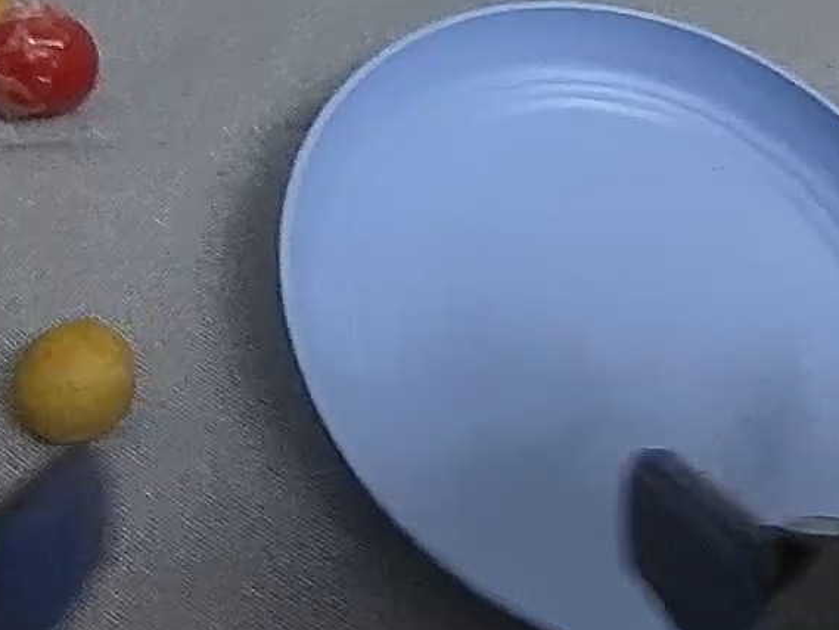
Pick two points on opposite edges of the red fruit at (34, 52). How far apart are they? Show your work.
Physical size ≈ 3.1 cm
Opposite edges: (34, 2), (34, 117)
Size in pixels = 117 − 2 = 115 px
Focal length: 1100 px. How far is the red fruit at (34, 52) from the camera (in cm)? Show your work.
Distance from the camera = focal length × physical size / size in pixels = 1100 × 3.1 / 115 = 29.7 cm
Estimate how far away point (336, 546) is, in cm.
23.6
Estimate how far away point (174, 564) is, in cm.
22.7
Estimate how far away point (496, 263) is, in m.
0.290
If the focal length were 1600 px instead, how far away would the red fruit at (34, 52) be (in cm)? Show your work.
Distance from the camera = focal length × physical size / size in pixels = 1600 × 3.1 / 115 = 43.1 cm
